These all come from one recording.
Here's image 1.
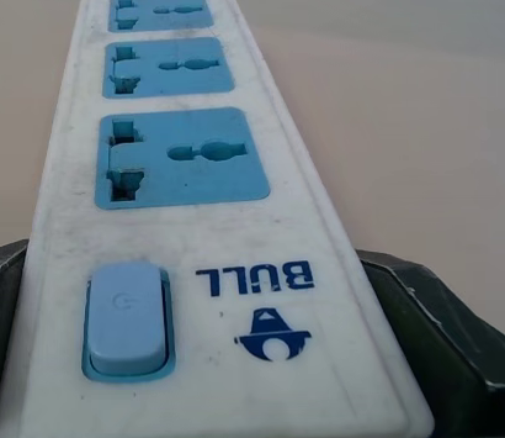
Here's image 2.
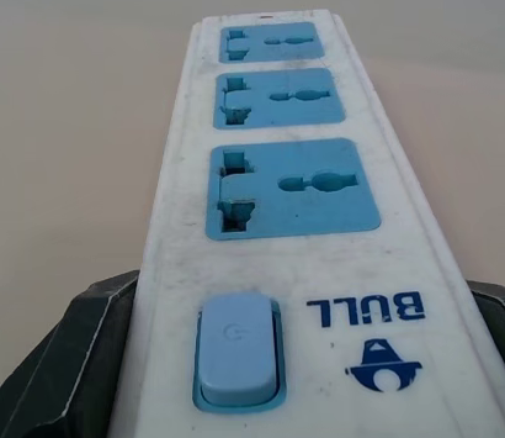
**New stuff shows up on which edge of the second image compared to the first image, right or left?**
left

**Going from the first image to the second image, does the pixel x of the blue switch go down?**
no

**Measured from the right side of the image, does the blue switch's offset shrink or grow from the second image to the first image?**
grow

